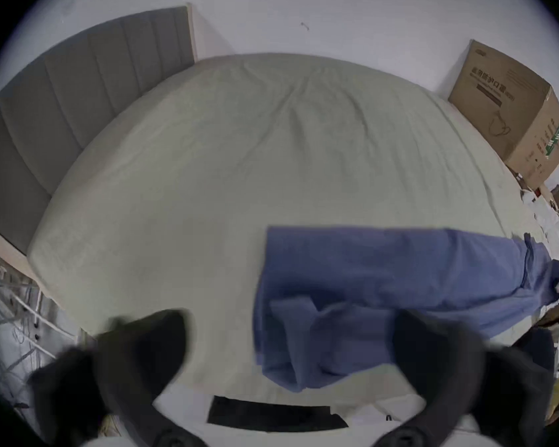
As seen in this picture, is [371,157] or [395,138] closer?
[371,157]

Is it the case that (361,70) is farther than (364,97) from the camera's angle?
Yes

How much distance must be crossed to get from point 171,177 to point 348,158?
0.807ft

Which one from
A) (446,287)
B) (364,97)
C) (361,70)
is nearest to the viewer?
(446,287)

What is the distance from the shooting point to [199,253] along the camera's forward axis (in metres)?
0.172

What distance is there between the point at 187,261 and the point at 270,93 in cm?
38.1

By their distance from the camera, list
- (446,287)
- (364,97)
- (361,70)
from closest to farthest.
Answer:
(446,287) → (364,97) → (361,70)

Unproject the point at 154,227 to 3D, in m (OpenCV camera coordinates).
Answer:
(-0.142, 0.004, 0.186)

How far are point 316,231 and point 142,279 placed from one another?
18.4cm

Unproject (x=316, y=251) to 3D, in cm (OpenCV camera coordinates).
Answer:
(3.4, 2.5, 16.7)

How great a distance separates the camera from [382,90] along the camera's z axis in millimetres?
442

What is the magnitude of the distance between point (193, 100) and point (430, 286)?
550mm

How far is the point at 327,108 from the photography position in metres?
0.321

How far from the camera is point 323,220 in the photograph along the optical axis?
7.56 inches

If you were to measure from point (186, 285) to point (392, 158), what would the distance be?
323mm

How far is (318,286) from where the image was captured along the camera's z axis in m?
0.153

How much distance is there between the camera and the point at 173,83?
470 mm

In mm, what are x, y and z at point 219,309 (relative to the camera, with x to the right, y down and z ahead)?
(-52, 73, 146)

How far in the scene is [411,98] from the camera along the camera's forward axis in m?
0.456

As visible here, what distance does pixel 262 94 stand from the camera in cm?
35.5

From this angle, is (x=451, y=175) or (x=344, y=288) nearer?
(x=344, y=288)

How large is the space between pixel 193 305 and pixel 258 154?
0.649 feet

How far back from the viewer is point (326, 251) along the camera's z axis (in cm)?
16.8
